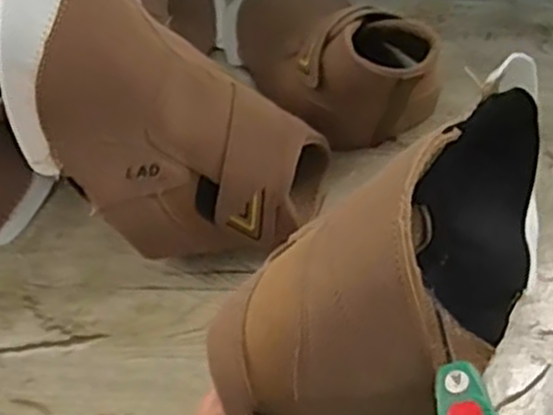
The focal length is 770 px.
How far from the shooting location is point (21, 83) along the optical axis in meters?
0.475

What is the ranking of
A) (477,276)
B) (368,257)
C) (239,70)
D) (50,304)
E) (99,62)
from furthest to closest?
1. (239,70)
2. (50,304)
3. (99,62)
4. (477,276)
5. (368,257)

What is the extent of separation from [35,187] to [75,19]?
0.188 m

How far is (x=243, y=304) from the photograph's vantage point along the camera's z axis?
36.4 centimetres

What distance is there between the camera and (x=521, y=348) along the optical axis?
0.559 metres

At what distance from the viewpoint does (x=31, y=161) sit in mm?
518

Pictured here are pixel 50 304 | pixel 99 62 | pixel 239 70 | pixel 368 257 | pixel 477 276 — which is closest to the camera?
pixel 368 257

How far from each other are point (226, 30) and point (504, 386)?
468 millimetres

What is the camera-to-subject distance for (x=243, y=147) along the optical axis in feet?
1.846

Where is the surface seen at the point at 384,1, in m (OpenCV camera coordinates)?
(0.125, -0.235, 0.875)

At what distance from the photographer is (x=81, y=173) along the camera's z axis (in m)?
0.534

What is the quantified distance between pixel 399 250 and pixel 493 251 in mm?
176

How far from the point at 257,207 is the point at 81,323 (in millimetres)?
155

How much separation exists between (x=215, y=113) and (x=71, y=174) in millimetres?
107

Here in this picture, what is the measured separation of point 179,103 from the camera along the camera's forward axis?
1.798 feet

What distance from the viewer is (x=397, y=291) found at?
320 mm

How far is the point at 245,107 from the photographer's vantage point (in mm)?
575

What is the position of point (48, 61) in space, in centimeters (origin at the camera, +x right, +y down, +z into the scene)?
(-14.1, -9.1, 50.2)

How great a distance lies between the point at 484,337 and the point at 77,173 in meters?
0.289

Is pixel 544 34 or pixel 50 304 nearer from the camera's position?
pixel 50 304

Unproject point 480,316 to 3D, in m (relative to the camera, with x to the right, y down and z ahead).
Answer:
(0.125, 0.067, 0.459)

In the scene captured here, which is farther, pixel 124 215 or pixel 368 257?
pixel 124 215

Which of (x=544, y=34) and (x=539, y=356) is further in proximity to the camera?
(x=544, y=34)
